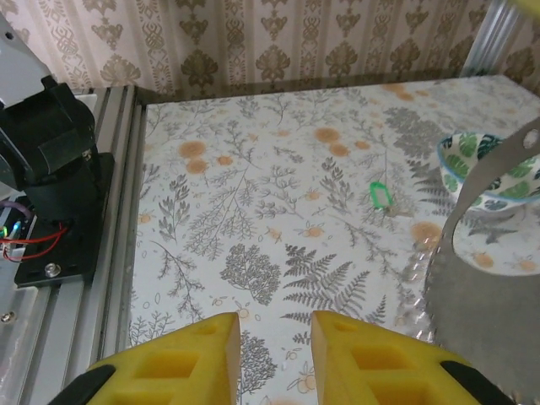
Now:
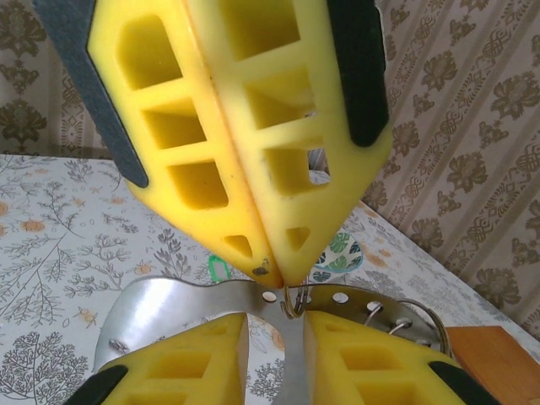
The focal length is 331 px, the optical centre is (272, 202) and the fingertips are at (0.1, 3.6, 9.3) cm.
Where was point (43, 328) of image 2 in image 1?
[246, 241]
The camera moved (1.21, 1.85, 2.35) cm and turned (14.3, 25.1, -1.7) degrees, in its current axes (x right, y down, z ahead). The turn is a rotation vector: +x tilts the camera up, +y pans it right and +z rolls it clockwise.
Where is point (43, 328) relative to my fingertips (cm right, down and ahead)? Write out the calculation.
In image 1: (246, 241)
Lens distortion: small, but the parallax is too slight for a reliable depth
Depth ≈ 26.8 cm
Right of the camera ≈ -18.9 cm
Down from the camera ≈ 10.4 cm
From the fingertips = (right, down, depth) - fingertips = (-18.9, 10.4, 26.8) - (0.1, 3.6, 9.3) = (-19.0, 6.8, 17.5) cm
Between the fingers? no
